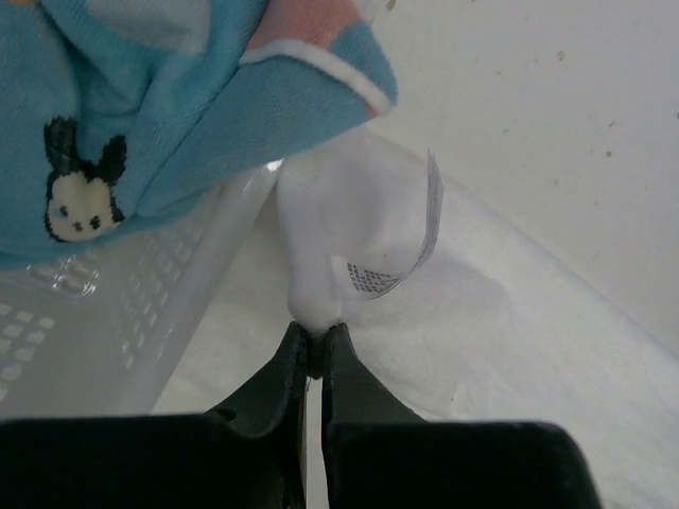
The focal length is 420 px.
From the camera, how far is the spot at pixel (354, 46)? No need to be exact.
146 millimetres
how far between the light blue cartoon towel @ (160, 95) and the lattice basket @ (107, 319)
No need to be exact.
124 millimetres
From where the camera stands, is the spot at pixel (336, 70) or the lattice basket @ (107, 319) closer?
the spot at pixel (336, 70)
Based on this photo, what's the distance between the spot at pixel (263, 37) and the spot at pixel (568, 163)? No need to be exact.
312 millimetres
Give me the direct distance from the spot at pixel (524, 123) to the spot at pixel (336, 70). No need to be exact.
254 millimetres
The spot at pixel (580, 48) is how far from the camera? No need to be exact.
354 millimetres
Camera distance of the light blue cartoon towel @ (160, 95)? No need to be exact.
167 millimetres
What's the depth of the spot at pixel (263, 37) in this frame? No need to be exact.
166 millimetres
